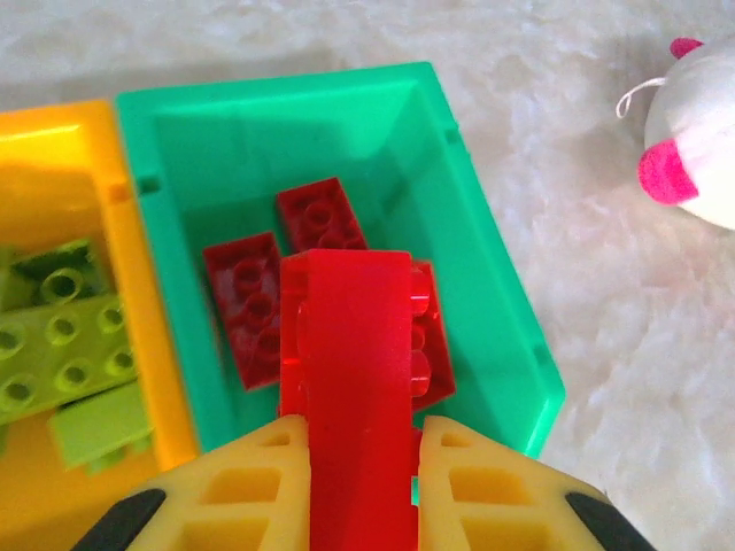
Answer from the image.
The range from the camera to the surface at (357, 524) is 71mm.
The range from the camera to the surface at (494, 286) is 167mm.
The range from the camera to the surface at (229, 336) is 188mm.
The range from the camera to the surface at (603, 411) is 250mm.
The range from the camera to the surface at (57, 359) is 146mm.
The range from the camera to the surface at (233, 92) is 158mm.
